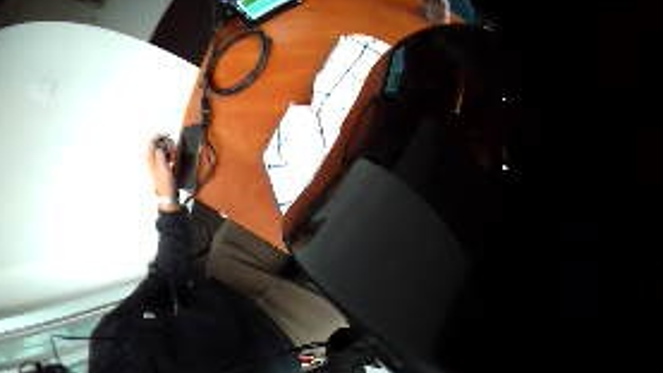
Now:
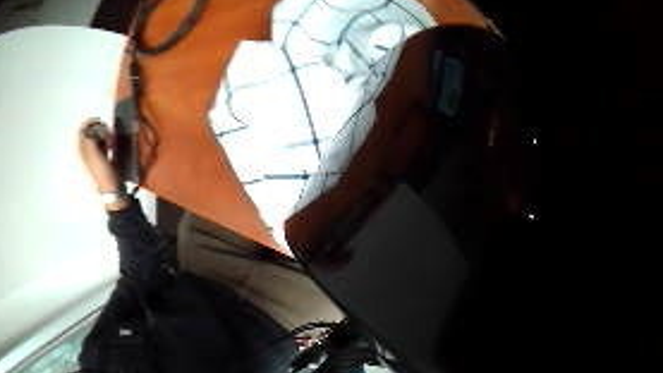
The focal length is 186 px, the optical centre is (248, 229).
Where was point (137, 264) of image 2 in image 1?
[173, 261]
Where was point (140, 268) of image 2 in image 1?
[174, 265]
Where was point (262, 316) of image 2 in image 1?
[268, 322]
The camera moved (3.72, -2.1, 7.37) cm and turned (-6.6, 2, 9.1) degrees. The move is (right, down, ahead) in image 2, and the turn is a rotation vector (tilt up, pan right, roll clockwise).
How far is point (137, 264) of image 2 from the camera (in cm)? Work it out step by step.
Same point in image 1: (173, 261)
Lens distortion: too large to triangulate
Depth ≈ 35.9 cm
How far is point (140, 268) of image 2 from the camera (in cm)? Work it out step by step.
Same point in image 1: (174, 265)
Lens distortion: too large to triangulate
Depth ≈ 36.4 cm
